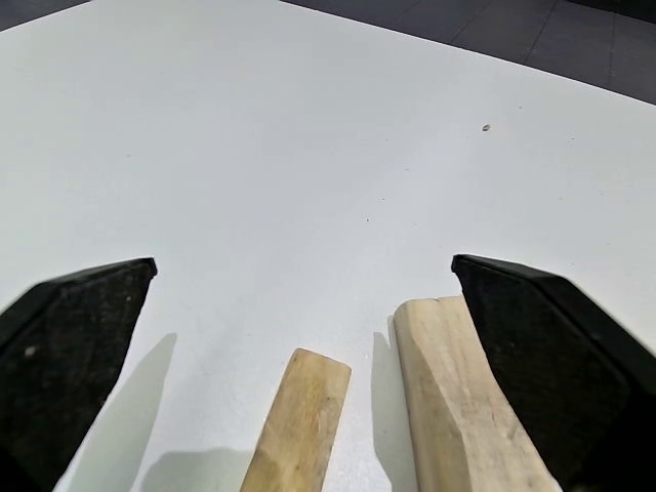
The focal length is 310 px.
How far from the surface at column 491, row 341 is the surface at column 155, row 433 (mm)? Roughly is fine. Spell it out.
One hundred twenty-one millimetres
How do the surface at column 310, row 421 and the surface at column 86, row 397 compare, which is closer to the camera?
The surface at column 86, row 397
Which one is farther, camera-wise: the surface at column 376, row 457 or the surface at column 491, row 341?
The surface at column 376, row 457
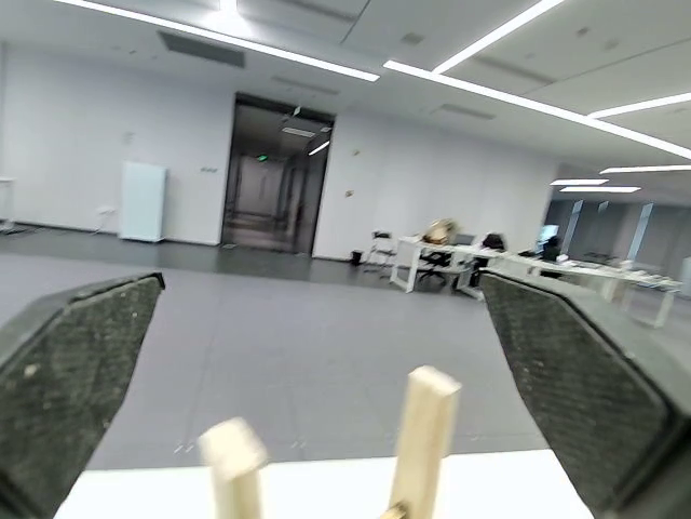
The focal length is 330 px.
How far from the surface at column 547, row 426 is the surface at column 677, row 450 (mm)? Roughly is fine. Spell it out.
Twenty-nine millimetres
How do the surface at column 547, row 426 and the surface at column 677, row 450 compare, which is closer to the camera?
The surface at column 677, row 450
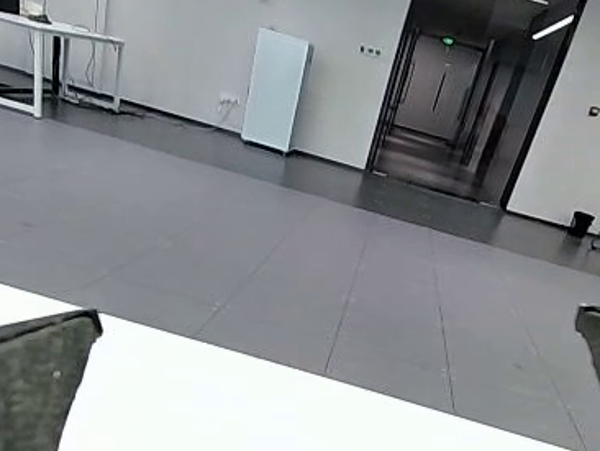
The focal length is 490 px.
How far from the surface at column 202, row 414 is the surface at column 241, row 402 (mm)? Roughly is fine. Spell it out.
Thirty-four millimetres
How do the surface at column 409, row 422 and the surface at column 15, row 402 compare, which is closer to the camera?
The surface at column 15, row 402
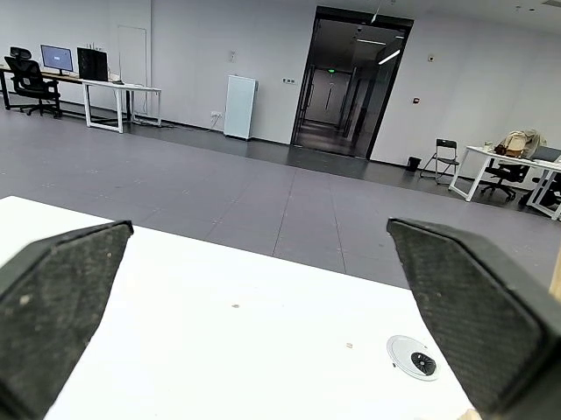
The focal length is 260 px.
How far from the surface at column 282, row 398 is the surface at column 468, row 347 (mm)? Roughly is fine. Spell it out.
Two hundred thirty-six millimetres
How do the surface at column 282, row 289 and the surface at column 224, row 388 compare, which is closer to the camera?
The surface at column 224, row 388
